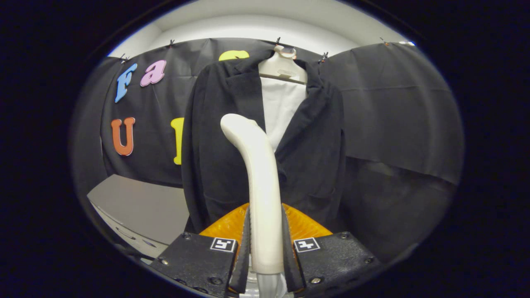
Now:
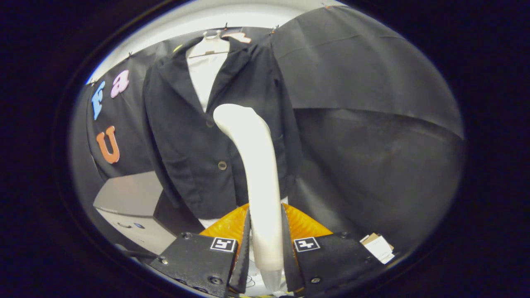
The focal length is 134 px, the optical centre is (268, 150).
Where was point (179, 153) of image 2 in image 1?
[228, 192]
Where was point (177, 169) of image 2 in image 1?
[219, 207]
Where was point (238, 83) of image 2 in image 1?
[314, 128]
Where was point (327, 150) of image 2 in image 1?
[355, 198]
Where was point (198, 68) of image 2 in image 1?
[273, 94]
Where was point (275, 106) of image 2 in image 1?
[336, 158]
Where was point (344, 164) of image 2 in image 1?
[367, 211]
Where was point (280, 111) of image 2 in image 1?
[338, 162]
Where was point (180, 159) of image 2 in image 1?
[227, 198]
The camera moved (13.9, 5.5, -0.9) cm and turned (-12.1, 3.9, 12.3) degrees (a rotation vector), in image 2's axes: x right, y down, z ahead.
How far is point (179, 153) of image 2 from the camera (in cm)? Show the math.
Match in image 1: (228, 192)
Lens distortion: too large to triangulate
Depth by eye ≈ 28.3 cm
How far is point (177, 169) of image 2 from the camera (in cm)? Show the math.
Match in image 1: (219, 207)
Lens distortion: too large to triangulate
Depth by eye ≈ 28.8 cm
